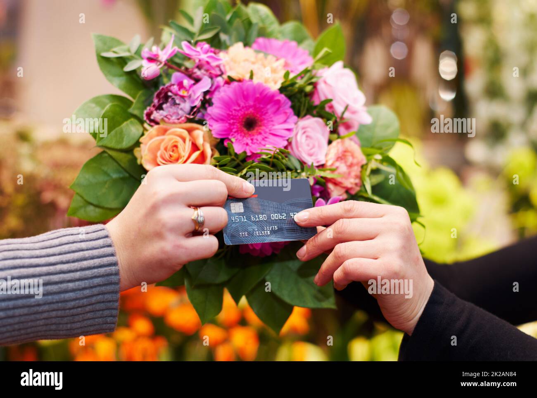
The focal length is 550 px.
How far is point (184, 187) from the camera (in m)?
0.453
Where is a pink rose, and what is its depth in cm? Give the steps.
Pixel: (342, 96)
Edge pixels: (326, 68), (358, 127)
Apparent span = sqrt((358 - 326)^2 + (127 - 68)^2) = 67 px
True span: about 6.6 cm
Depth = focal length * true span / apparent span = 550 * 6.6 / 67 = 54.2 cm
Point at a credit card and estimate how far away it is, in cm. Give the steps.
Pixel: (269, 213)
Edge pixels: (224, 231), (311, 196)
Apparent span = sqrt((311 - 224)^2 + (231 - 196)^2) = 94 px
True span: about 8.4 cm
Depth = focal length * true span / apparent span = 550 * 8.4 / 94 = 49.1 cm
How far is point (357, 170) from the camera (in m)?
0.533
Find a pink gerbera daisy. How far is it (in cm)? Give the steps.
Pixel: (251, 116)
Edge pixels: (208, 108), (294, 125)
Apparent span = sqrt((294 - 208)^2 + (125 - 108)^2) = 88 px
True span: about 8.1 cm
Depth = focal length * true span / apparent span = 550 * 8.1 / 88 = 50.6 cm
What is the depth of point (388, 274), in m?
0.469
